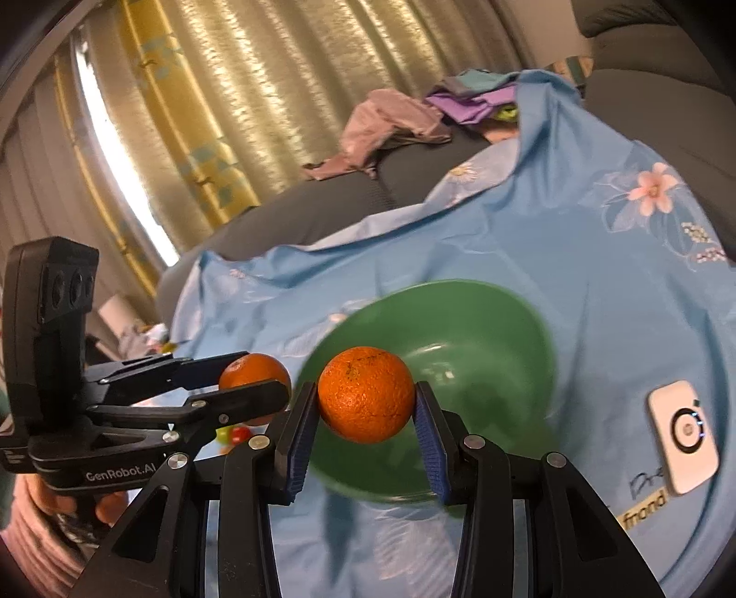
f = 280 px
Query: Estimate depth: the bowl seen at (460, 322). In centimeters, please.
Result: 26.4cm
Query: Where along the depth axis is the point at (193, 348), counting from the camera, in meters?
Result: 0.582m
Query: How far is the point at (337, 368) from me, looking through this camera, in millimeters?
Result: 109mm
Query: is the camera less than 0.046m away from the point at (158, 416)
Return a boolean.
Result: False
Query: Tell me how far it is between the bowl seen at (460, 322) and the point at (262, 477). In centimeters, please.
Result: 23.4cm
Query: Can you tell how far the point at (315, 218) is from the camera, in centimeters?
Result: 61.3cm
